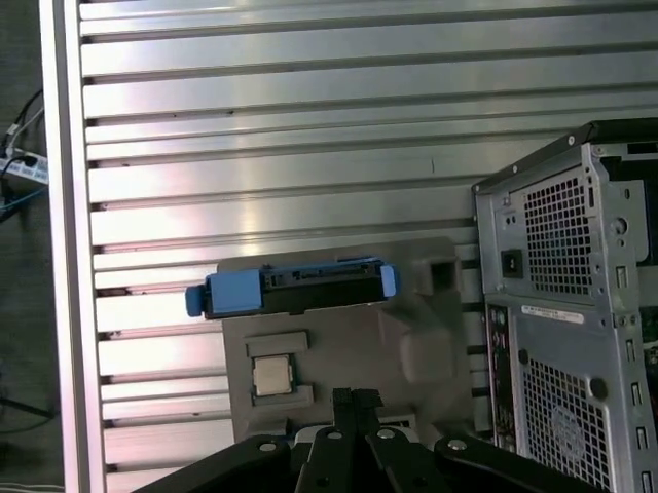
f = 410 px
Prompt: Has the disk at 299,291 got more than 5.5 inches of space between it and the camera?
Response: yes

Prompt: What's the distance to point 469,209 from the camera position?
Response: 38.4 centimeters

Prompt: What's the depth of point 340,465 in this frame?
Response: 9.8 centimeters

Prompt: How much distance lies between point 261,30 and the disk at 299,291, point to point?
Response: 29.0 centimeters

